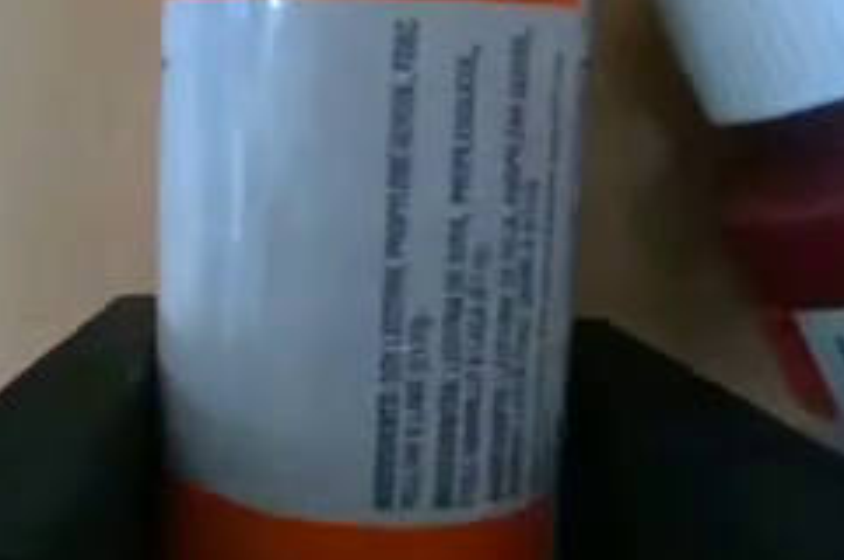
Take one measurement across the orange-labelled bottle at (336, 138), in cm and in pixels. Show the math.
Real size ~ 3.0 cm
Edges: (163, 134), (580, 146)
Size in the image = sqrt((580 - 163)**2 + (146 - 134)**2) = 417 px
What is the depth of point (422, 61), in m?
0.074
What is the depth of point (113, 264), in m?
0.113
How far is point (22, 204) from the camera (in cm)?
11.4
